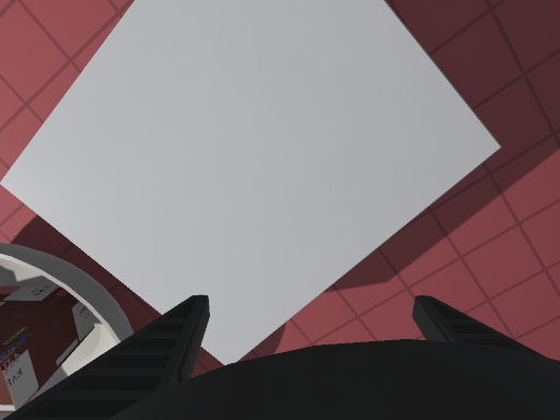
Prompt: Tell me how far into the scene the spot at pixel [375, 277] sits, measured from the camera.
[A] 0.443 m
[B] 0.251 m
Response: [B]

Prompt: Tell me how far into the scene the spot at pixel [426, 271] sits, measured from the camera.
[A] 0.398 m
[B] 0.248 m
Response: [B]

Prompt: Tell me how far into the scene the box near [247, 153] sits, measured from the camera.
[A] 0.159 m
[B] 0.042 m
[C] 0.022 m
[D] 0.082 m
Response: [A]

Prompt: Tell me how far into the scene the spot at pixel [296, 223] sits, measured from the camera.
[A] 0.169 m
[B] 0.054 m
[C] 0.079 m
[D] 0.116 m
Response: [A]

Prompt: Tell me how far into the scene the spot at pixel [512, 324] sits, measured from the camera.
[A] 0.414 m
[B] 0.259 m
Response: [B]

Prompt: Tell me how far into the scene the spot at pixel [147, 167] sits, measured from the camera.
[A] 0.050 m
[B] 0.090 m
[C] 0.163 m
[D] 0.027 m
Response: [C]

